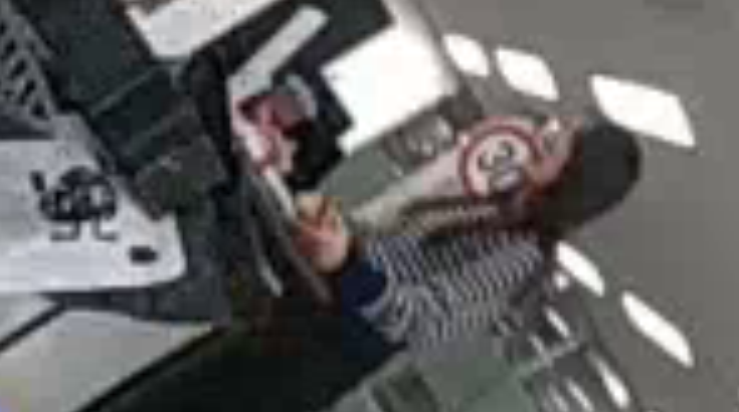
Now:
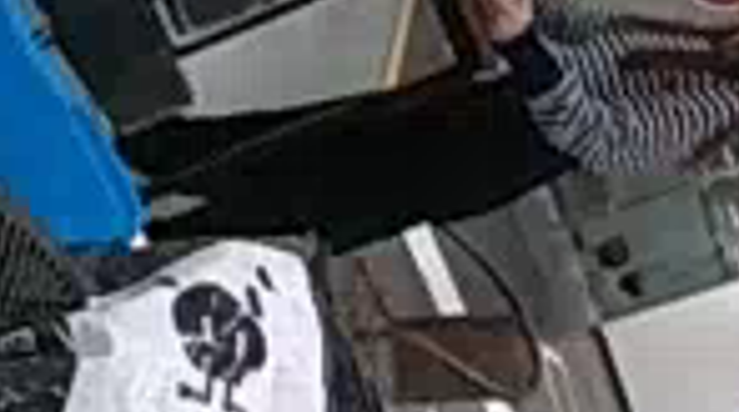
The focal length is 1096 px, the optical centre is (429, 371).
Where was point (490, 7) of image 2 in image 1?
[310, 244]
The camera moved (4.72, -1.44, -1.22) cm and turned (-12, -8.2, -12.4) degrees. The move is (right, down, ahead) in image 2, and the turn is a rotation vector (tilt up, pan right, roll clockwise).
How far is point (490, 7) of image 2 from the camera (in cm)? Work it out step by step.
In image 1: (310, 244)
Lens distortion: small
Corrected for the turn = (310, 244) rotated by (12, 8.2, 12.4) degrees = (522, -3)
Parallax in x = 522 − 490 = 32 px
Pixels from centre = 522 − 429 = 93 px
Depth = (focal length × move right − pixels from centre × move ahead) / parallax = (1096 × 4.72 − 93 × (-1.22)) / 32 = (5173.12 − (-113.46)) / 32 = 5286.58 / 32 = 165.2 cm
